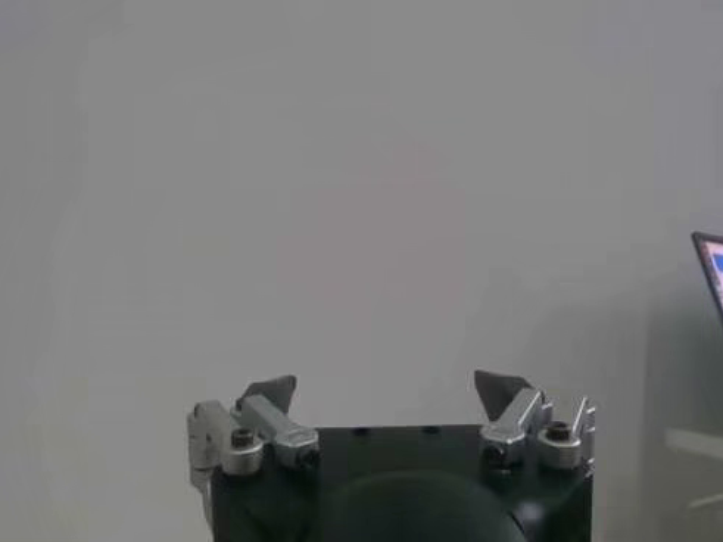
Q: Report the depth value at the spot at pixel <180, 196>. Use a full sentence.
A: The camera is separated from the spot at pixel <180, 196> by 53.6 cm.
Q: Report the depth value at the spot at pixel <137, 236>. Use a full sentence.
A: The camera is separated from the spot at pixel <137, 236> by 52.5 cm.
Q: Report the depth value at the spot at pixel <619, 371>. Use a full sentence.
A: The camera is separated from the spot at pixel <619, 371> by 62.6 cm.
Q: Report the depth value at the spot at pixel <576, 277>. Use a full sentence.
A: The camera is separated from the spot at pixel <576, 277> by 62.7 cm.
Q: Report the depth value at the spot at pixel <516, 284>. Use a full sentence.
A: The camera is separated from the spot at pixel <516, 284> by 60.8 cm.
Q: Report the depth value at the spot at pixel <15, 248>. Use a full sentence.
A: The camera is separated from the spot at pixel <15, 248> by 50.2 cm.
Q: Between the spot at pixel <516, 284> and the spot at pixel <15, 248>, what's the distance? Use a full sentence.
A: The spot at pixel <516, 284> and the spot at pixel <15, 248> sit about 55.7 cm from each other.
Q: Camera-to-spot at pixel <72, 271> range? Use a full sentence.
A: The range from the camera to the spot at pixel <72, 271> is 51.1 cm.
